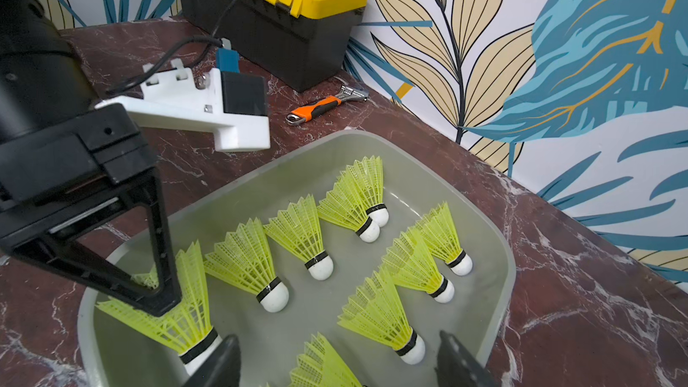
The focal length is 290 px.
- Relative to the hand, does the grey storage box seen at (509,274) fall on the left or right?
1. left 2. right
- 2
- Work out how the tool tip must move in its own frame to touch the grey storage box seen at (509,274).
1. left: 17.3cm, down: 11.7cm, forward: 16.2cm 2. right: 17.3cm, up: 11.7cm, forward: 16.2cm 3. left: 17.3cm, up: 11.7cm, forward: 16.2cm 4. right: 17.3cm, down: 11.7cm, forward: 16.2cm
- 4
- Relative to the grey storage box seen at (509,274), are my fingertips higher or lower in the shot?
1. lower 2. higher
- 1
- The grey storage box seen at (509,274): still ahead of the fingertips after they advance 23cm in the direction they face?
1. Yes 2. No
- 2
